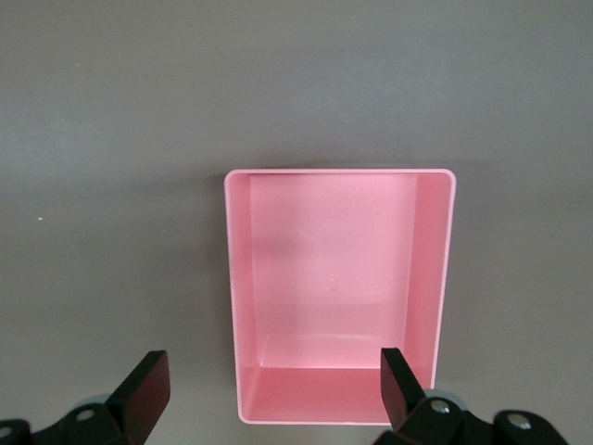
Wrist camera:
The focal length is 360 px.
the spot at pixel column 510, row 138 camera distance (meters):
0.450
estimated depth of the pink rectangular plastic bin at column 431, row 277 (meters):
0.428
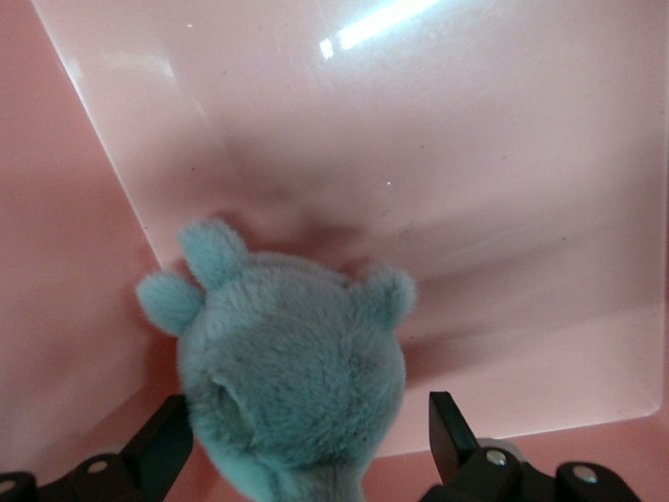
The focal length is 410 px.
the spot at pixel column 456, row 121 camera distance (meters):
0.157
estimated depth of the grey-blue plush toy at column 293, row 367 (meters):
0.132
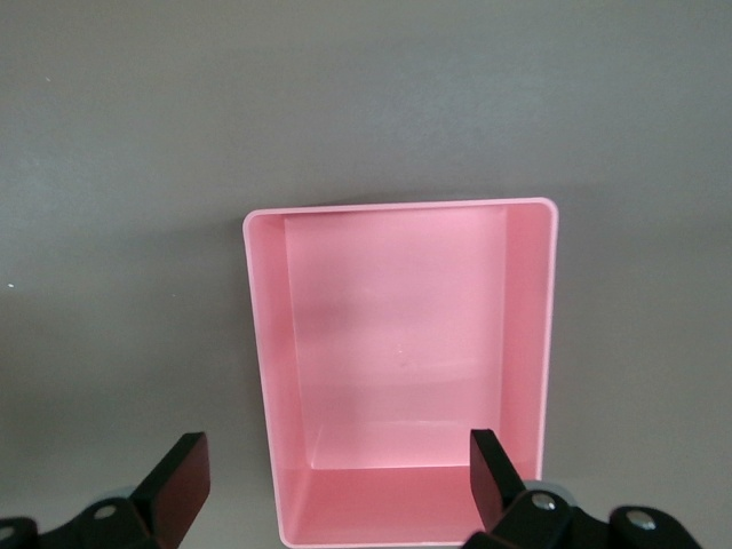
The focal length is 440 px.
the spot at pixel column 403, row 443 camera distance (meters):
0.500
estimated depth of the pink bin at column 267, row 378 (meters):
0.384
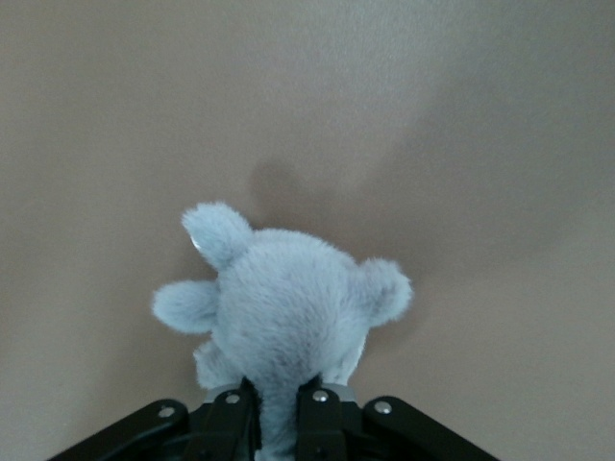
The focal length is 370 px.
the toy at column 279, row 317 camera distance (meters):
0.126
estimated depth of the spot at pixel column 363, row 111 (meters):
0.172
